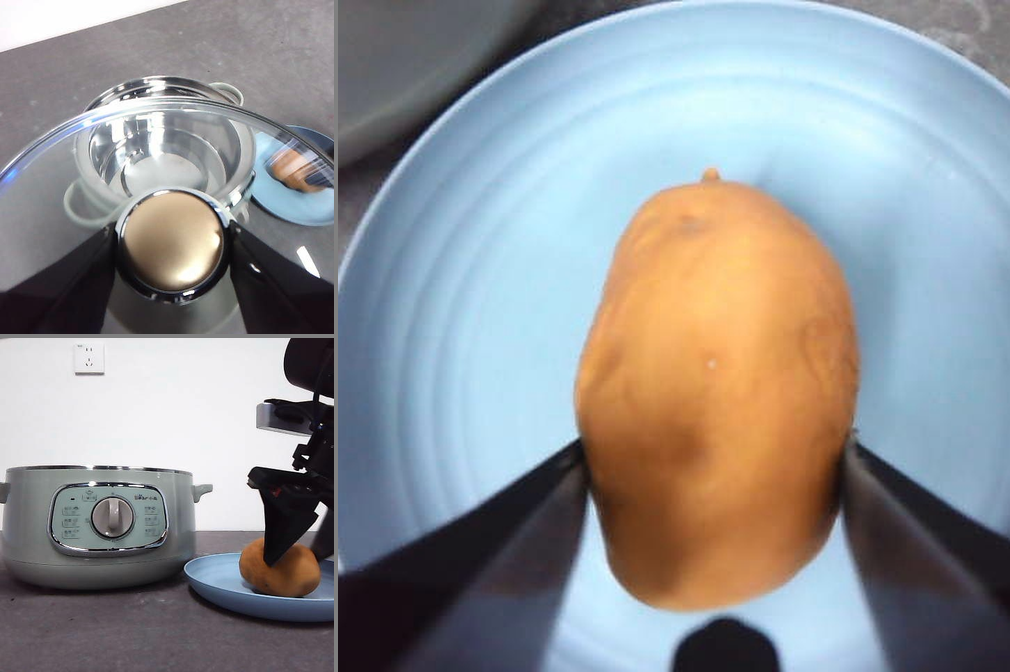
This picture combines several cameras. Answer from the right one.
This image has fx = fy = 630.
Input: Guess how far the plate at <985, 281> is from the lens. Give it in cm. Roughly is fine. Digits only.
Output: 16
Input: Distance of the spot at pixel <999, 563> from the lens? Give it in cm. Roughly is fine. Digits only.
Output: 8
Input: am i right that the spot at pixel <575, 494> is further from camera than the spot at pixel <422, 218>
Output: no
